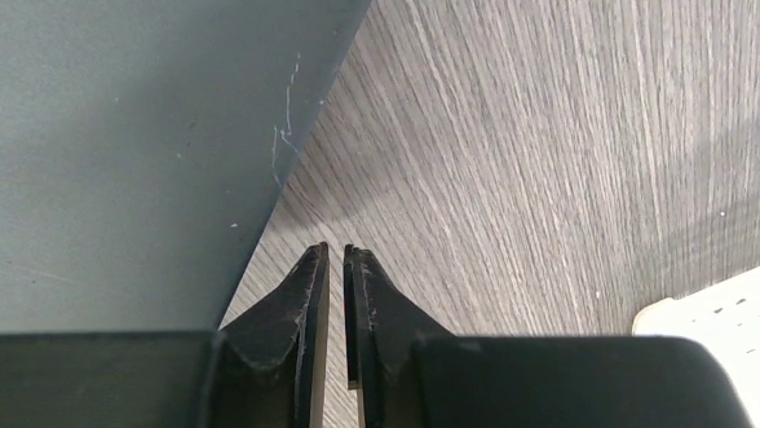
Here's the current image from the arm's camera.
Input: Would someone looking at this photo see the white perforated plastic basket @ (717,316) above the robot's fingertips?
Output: No.
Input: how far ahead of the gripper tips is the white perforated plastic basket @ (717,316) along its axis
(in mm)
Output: 34 millimeters.
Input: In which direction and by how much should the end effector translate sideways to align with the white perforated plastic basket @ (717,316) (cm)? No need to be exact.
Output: Right by 19 centimeters.
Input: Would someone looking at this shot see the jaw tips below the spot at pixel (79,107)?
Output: Yes.
